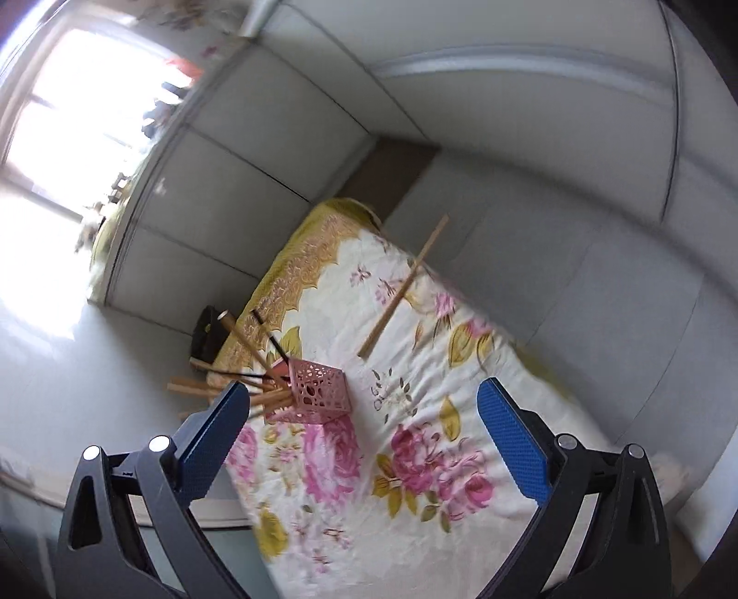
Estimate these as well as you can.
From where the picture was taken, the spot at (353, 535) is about 30 cm away.
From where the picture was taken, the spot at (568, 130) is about 33 cm away.
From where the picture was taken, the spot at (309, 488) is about 38 cm away.
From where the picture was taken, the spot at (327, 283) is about 51 cm away.
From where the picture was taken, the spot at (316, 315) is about 50 cm away.
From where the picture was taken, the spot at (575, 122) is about 30 cm away.
